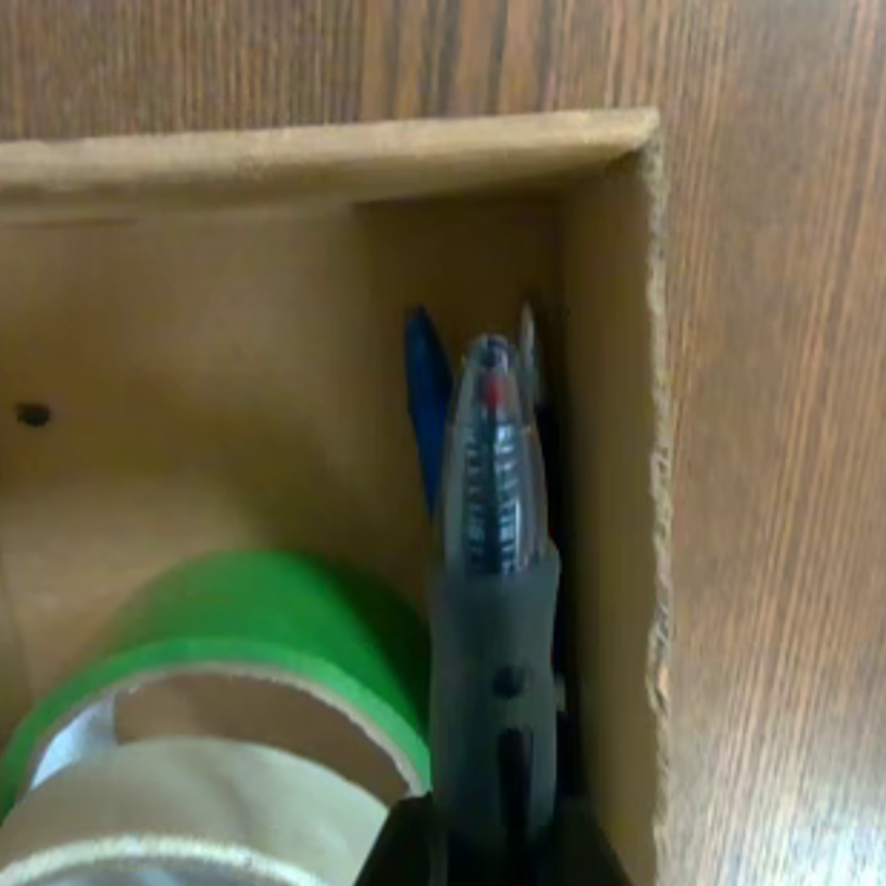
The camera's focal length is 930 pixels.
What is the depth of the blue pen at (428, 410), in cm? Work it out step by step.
Actual span: about 4.1 cm
Edge pixels: (428, 316), (428, 508)
Apparent span = 508 - 316 = 192 px
Distance from the camera = focal length * actual span / apparent span = 930 * 4.1 / 192 = 19.9 cm
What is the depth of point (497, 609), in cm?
8.0
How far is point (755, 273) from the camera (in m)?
0.199
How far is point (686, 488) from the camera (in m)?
0.213
